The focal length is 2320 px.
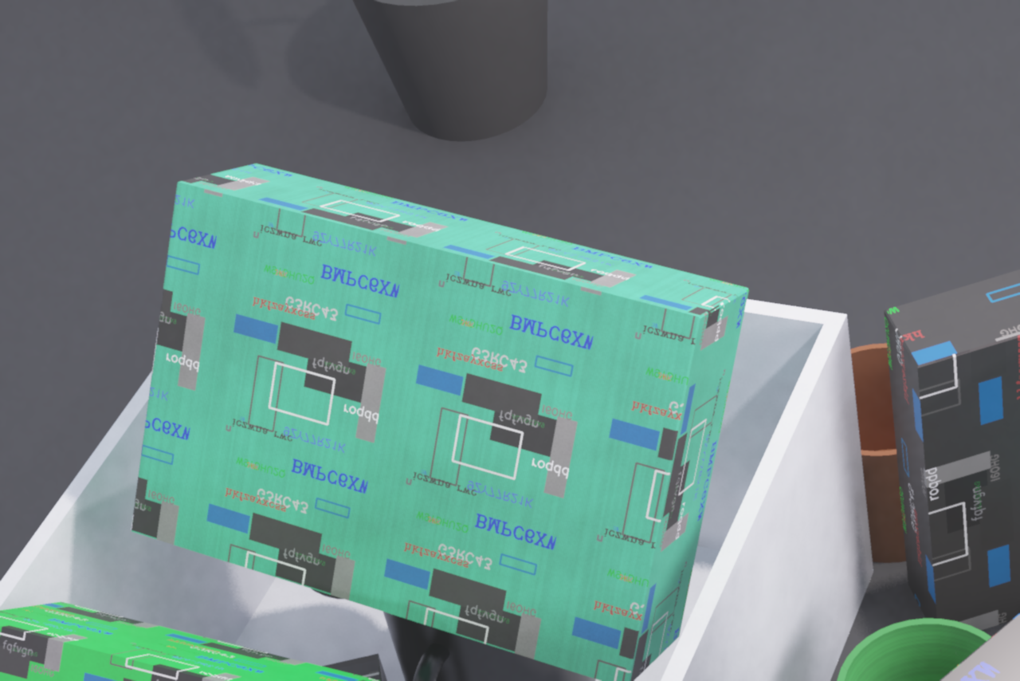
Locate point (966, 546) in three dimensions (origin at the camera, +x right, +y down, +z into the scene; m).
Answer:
(0.206, 0.093, 1.049)

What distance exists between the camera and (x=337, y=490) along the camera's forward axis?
94.0 centimetres

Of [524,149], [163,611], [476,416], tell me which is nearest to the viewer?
[476,416]

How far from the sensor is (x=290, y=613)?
1171 mm

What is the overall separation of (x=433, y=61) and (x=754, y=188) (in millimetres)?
206

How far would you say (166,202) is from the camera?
57.02 inches

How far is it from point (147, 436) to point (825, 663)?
1.094 ft

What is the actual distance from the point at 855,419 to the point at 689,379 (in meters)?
0.200

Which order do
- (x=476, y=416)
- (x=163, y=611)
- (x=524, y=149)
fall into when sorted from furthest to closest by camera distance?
(x=524, y=149) > (x=163, y=611) > (x=476, y=416)

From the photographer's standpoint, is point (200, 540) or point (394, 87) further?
point (394, 87)

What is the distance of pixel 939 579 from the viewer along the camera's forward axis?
41.69 inches

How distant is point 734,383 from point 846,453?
2.36 inches

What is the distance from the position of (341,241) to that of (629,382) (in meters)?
0.130

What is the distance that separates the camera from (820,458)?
1.012m

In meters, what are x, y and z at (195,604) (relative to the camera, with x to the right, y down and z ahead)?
(-0.152, 0.127, 1.121)

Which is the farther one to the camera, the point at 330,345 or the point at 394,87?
the point at 394,87

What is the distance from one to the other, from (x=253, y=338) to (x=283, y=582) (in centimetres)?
27.6

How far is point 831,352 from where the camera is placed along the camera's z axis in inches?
39.48

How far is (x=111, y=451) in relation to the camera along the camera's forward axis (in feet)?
3.391

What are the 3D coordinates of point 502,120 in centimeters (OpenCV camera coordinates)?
(-0.5, -13.6, 143.1)

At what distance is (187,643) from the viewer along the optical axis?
91.9 cm

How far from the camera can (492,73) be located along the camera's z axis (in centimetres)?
140.0
